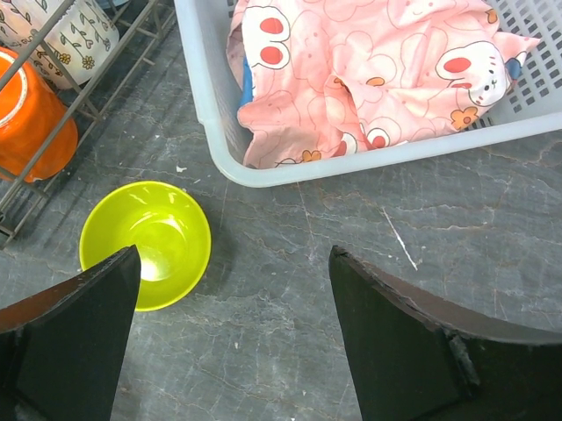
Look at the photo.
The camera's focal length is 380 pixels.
**Question:** If an object sitting exactly at the photo's centre swapped places with the lime-green bowl at (x=147, y=215), which way would the lime-green bowl at (x=147, y=215) move, left or right?
**Answer:** right

**Question:** If the camera pans right, will the lime-green bowl at (x=147, y=215) drift toward the middle of the frame?
**Answer:** no

